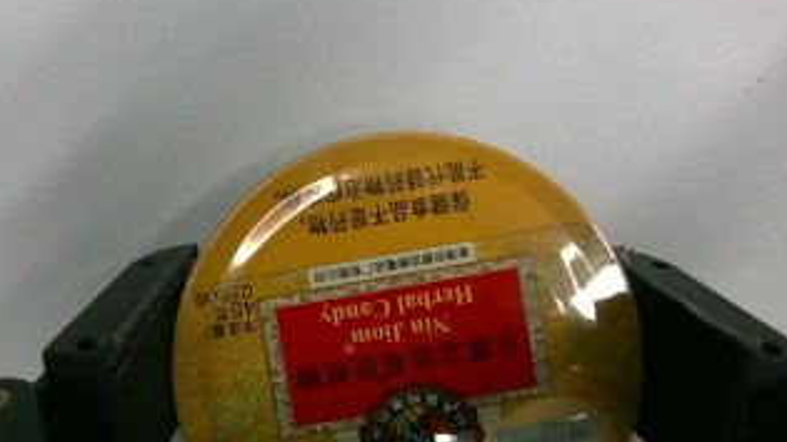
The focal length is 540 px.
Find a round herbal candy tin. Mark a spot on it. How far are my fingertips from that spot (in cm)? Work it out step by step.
Where the fingertips would meet: at (396, 273), depth ~ 11.2 cm
Round herbal candy tin: at (408, 348), depth ~ 7.0 cm
Forward = object depth - fingertip depth = 7.0 - 11.2 = -4.2 cm
Right of the fingertips ~ -0.2 cm
Down from the fingertips ~ 0.7 cm
Straight-line distance = sqrt(forward**2 + right**2 + down**2) = sqrt((-4.2)**2 + (-0.2)**2 + 0.7**2) = 4.3 cm
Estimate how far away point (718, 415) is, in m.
0.07
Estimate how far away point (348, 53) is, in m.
0.10
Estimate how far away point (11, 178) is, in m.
0.10
